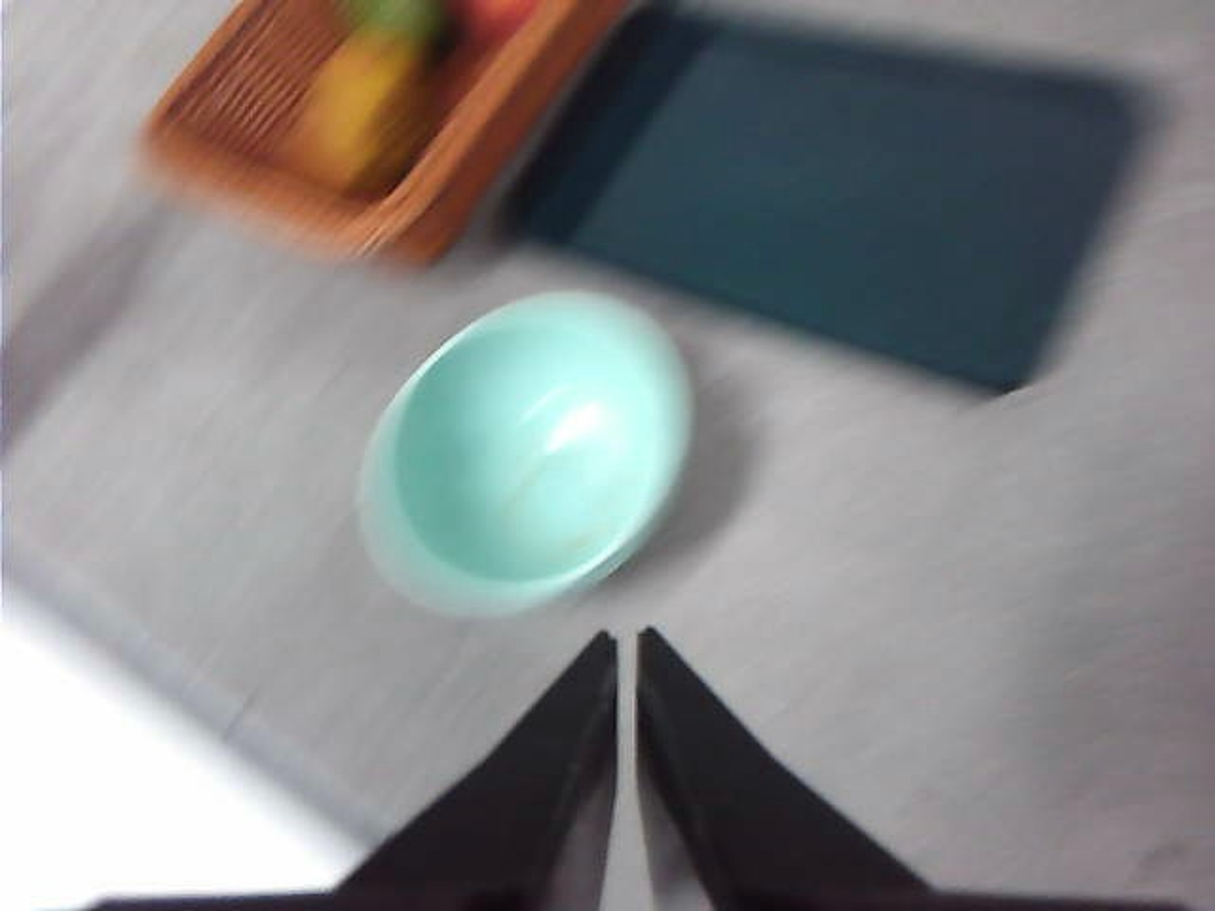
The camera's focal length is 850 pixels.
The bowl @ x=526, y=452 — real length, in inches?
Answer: It's 7 in long.
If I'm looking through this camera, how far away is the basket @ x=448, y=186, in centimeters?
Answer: Somewhere near 41 cm.
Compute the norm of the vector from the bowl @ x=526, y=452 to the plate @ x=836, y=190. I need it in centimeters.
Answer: Roughly 19 cm.
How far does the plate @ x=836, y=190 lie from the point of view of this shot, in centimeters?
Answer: Maybe 40 cm.
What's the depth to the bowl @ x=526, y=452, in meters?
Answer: Around 0.38 m.
